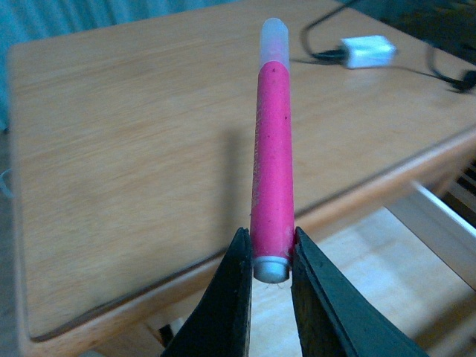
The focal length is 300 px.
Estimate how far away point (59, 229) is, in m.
0.192
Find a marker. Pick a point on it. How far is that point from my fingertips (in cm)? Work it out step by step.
Where the fingertips would meet: at (263, 245), depth ≈ 10.2 cm
Marker: at (273, 156), depth ≈ 11.4 cm
Ahead = object depth - fingertip depth = 11.4 - 10.2 = 1.2 cm
Right of the fingertips ≈ 0.5 cm
Down from the fingertips ≈ -3.1 cm
Total distance = sqrt(ahead^2 + right^2 + down^2) = sqrt(1.2^2 + 0.5^2 + (-3.1)^2) = 3.4 cm
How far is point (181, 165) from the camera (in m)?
0.232
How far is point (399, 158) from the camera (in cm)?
24.3
